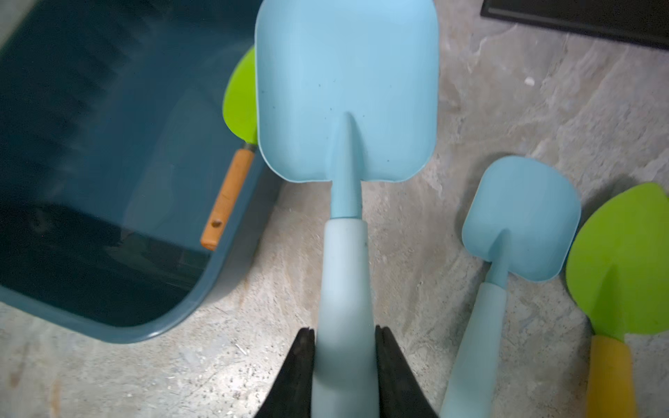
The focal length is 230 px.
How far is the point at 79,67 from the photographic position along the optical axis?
0.729 ft

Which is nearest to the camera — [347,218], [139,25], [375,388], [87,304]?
[375,388]

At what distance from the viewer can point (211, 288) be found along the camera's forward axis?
122mm

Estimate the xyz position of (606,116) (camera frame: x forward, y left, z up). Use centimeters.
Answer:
(20.7, -23.7, 7.6)

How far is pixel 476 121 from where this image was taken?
213mm

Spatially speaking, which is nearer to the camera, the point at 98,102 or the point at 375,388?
the point at 375,388

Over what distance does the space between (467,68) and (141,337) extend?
31.4cm

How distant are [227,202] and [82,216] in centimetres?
15.3

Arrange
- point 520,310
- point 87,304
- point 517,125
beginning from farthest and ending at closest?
point 517,125 > point 520,310 > point 87,304

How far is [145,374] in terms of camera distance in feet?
0.595

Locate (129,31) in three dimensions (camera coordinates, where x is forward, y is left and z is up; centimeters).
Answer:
(25.2, 22.6, 17.7)

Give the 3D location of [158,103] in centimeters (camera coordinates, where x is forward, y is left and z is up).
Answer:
(23.8, 18.4, 9.9)

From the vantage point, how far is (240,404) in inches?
6.72

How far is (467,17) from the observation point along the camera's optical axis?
24.7 centimetres

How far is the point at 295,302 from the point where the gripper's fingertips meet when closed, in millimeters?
97

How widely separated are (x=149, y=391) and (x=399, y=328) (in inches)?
7.68

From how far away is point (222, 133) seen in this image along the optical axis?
0.733 feet

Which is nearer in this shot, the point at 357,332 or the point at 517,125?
the point at 357,332

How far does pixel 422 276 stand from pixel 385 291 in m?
0.030

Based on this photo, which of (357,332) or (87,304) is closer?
(357,332)

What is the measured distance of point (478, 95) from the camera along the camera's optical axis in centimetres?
22.0

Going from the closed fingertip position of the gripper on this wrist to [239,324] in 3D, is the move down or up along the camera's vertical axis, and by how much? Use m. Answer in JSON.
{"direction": "down", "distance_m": 0.035}

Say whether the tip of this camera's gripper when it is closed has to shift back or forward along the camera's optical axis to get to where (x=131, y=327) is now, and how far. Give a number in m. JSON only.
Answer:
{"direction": "forward", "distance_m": 0.024}

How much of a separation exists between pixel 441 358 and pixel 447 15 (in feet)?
1.001

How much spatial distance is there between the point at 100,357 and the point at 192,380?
0.266 ft

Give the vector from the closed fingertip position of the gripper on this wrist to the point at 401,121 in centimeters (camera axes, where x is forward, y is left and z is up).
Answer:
(2.5, -3.2, 9.2)

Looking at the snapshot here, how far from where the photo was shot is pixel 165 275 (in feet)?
0.634
